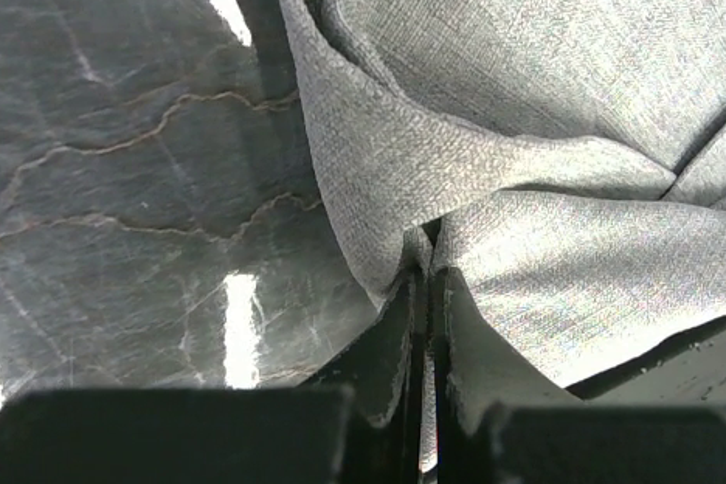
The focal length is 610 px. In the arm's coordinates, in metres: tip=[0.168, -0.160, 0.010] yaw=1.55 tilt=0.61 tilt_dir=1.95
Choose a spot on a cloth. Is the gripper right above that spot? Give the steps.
Cloth: pixel (610, 55)
Going straight down, the gripper lands at: (420, 269)
Gap right in the image ≈ 0.054 m
Gap up in the image ≈ 0.044 m
Image right, in the arm's axes = (cos(yaw), sin(yaw)) = (cos(1.55), sin(1.55)) = (0.021, 1.000)
Image up, in the arm's axes = (-sin(yaw), cos(yaw)) = (-1.000, 0.021)
Move = gap right × image right + gap up × image up = 0.054 × (0.021, 1.000) + 0.044 × (-1.000, 0.021) = (-0.043, 0.055) m
New position = tip + move = (0.168, -0.160) + (-0.043, 0.055) = (0.125, -0.105) m
Distance to move = √((-0.043)² + 0.055²) = 0.070 m
Lined up (within 0.02 m)? 0.070 ≥ 0.02, so no
